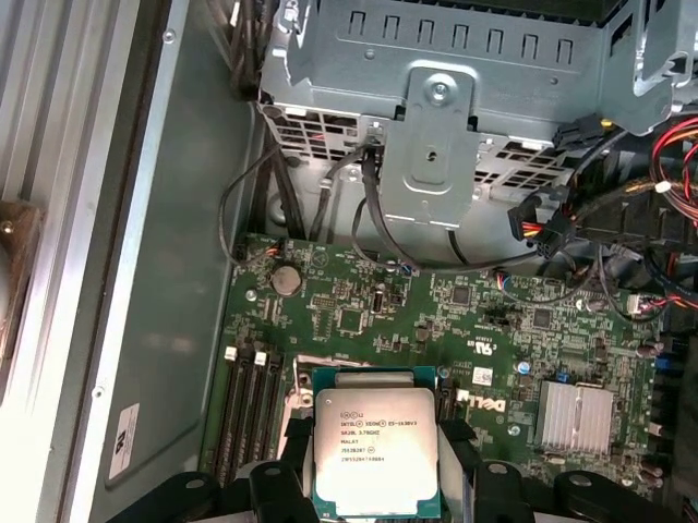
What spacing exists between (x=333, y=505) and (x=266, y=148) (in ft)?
0.806

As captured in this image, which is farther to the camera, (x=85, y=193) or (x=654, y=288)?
(x=85, y=193)

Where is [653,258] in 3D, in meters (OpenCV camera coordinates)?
(0.182, -0.005, 0.255)

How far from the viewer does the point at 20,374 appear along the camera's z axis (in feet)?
1.043

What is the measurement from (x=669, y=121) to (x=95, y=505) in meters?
0.314

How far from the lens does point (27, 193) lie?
33.0 cm

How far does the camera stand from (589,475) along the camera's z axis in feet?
0.339

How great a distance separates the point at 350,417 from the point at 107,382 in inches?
3.54

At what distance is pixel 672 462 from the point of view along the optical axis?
28.5cm

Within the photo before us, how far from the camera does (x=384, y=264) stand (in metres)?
0.305

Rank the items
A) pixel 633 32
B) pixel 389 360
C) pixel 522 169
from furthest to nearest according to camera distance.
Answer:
1. pixel 389 360
2. pixel 522 169
3. pixel 633 32

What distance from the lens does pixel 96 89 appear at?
335 millimetres

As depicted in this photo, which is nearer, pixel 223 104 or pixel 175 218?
pixel 175 218

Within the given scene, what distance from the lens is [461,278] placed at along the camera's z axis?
305mm

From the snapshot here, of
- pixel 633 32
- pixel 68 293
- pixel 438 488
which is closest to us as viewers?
pixel 438 488

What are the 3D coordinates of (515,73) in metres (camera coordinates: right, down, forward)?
(0.090, -0.105, 0.231)

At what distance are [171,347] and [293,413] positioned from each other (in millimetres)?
107

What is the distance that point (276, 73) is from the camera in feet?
0.775

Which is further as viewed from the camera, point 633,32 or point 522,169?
point 522,169

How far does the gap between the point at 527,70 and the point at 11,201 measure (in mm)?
371

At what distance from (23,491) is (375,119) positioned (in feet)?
1.183

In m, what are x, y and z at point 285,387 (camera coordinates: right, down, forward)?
(-0.044, 0.084, 0.300)

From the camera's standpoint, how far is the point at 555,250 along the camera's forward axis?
0.224 metres
